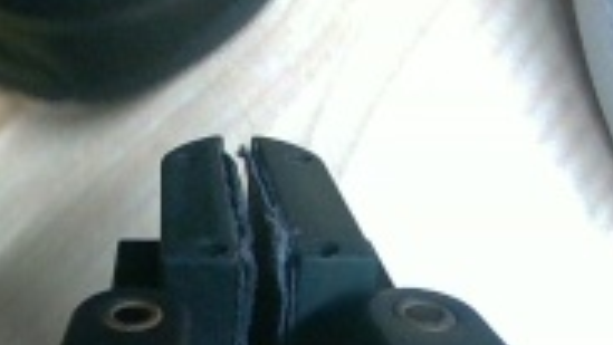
what depth is pixel (527, 256) at The camera's distance to pixel (527, 256) comes out to 17.1 cm.
Could you figure out which of pixel (470, 219) and pixel (135, 309) is farther away? Given pixel (470, 219) and pixel (135, 309), the farther one from the lens is pixel (470, 219).
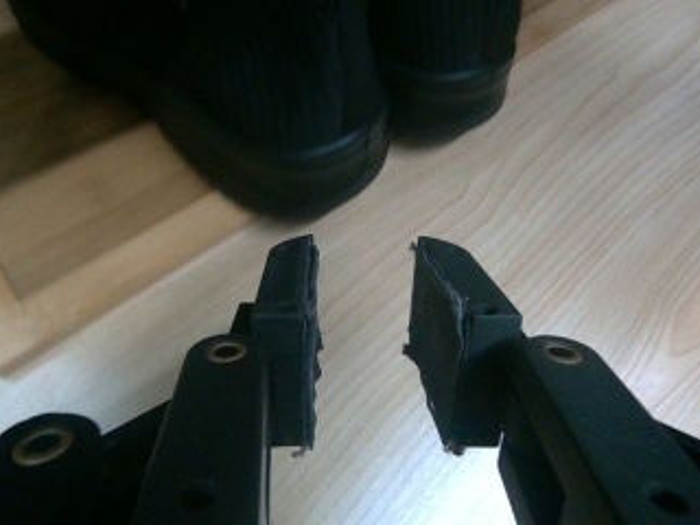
what depth is pixel (652, 138) at The camera's distance to pixel (652, 138) comes out to 31.2 cm.
Could you figure out which of pixel (486, 362) and pixel (25, 200) is farther away? Given pixel (486, 362) and pixel (25, 200), the farther one from the lens is pixel (25, 200).
